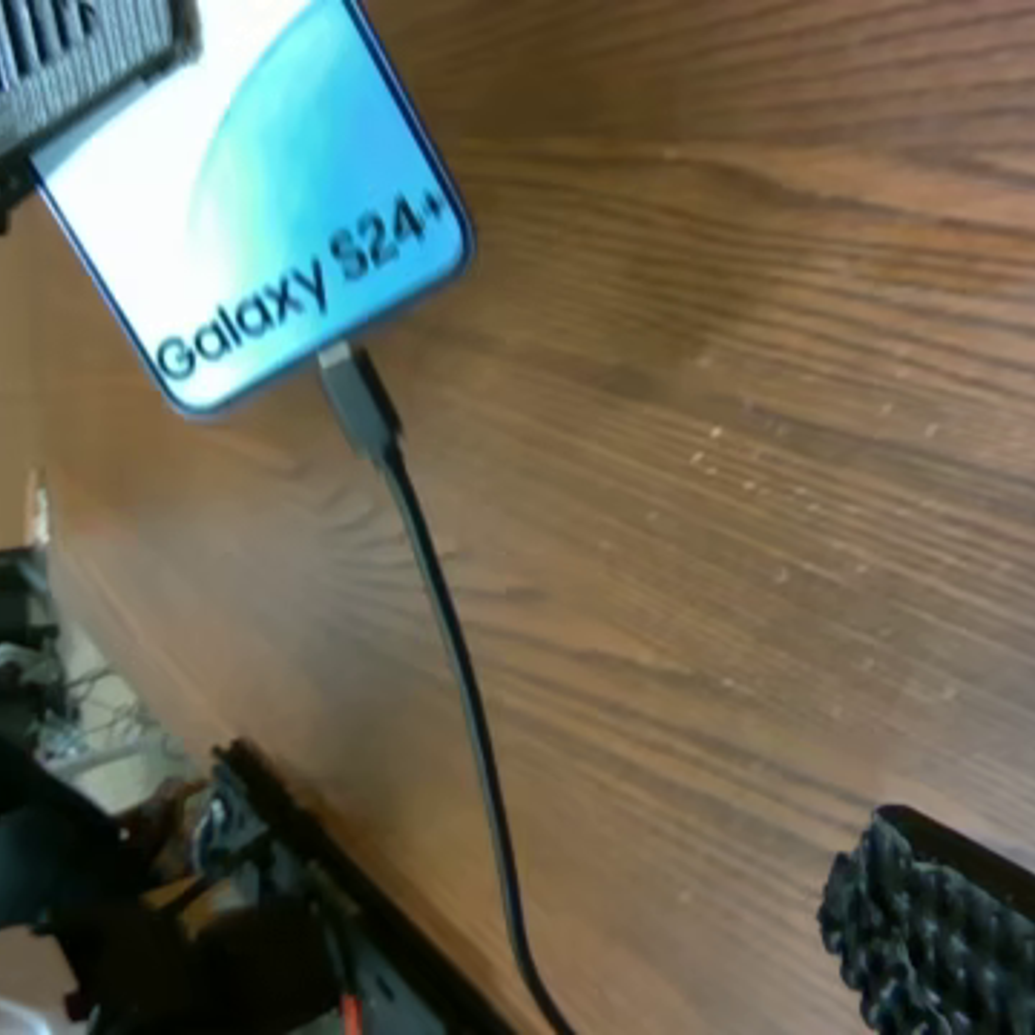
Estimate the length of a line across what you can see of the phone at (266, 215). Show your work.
True size ≈ 5.8 cm
Edge pixels: (182, 67), (337, 340)
Size in pixels = √((337 − 182)² + (340 − 67)²) = 314 px
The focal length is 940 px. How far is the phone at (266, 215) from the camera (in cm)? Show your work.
Depth = focal length × true size / size in pixels = 940 × 5.8 / 314 = 17.4 cm
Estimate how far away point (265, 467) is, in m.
0.53
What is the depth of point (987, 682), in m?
0.24
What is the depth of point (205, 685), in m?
0.64
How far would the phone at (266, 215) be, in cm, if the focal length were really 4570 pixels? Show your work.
Depth = focal length × true size / size in pixels = 4570 × 5.8 / 314 = 84.4 cm
